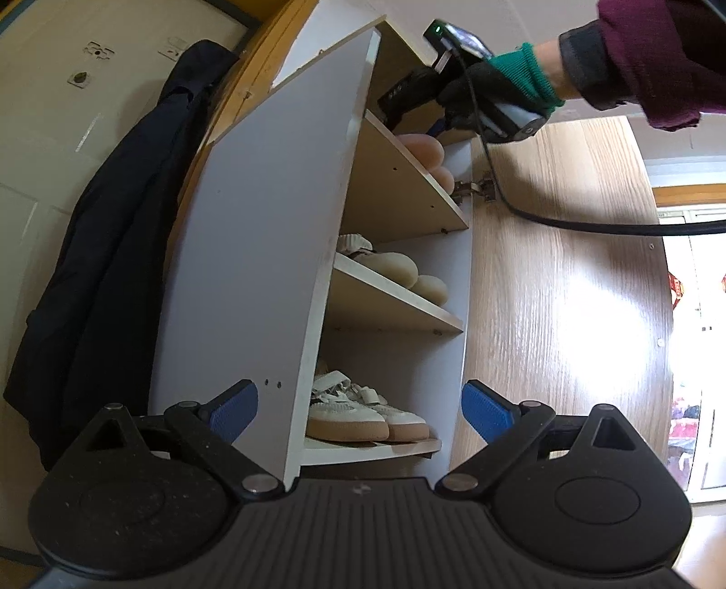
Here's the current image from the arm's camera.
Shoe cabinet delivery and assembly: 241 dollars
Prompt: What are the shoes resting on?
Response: Light-coloured cabinet shelves

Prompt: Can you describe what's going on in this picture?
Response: A black gripper with blue pads is in front of an open cabinet with shoes on its shelves, while a gloved hand holds a black device near the top and a dark garment hangs on the left.

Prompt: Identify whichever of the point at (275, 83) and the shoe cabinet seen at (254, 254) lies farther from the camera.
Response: point at (275, 83)

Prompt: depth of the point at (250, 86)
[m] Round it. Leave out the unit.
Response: 0.71

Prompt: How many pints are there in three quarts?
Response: There are six pints in three quarts.

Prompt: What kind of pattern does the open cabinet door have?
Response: It has a brown wood-grain pattern.

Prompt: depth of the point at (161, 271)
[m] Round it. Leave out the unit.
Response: 0.54

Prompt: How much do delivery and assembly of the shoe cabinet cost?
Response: 241 dollars

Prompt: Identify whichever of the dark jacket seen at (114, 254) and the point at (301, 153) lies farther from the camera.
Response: dark jacket seen at (114, 254)

